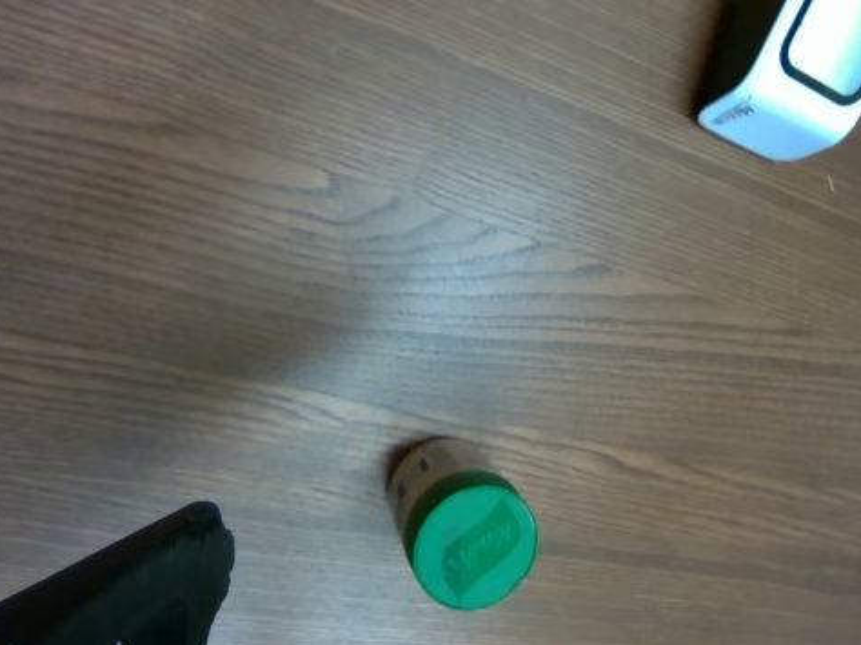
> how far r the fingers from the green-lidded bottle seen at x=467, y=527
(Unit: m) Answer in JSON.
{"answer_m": 0.205}
